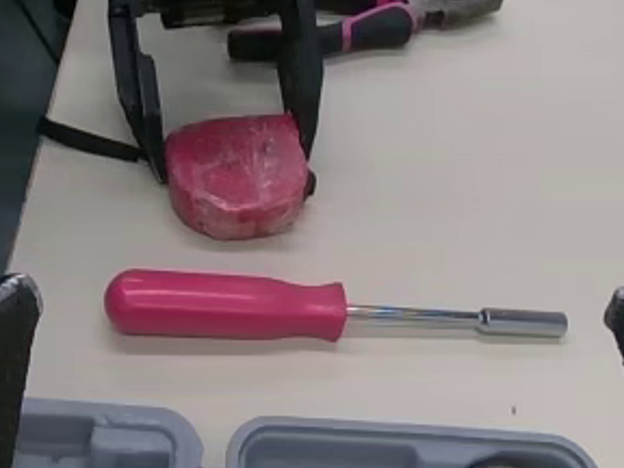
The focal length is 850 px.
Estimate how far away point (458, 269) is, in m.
0.342
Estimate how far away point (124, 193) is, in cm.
35.4
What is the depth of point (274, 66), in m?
0.418
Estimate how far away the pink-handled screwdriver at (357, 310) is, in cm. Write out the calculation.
Actual span ≈ 17.2 cm
Opposite edges: (104, 300), (566, 320)
Span in the image = √((566 − 104)² + (320 − 300)²) = 462 px
Depth = focal length × actual span ÷ span in the image = 850 × 17.2 ÷ 462 = 31.6 cm
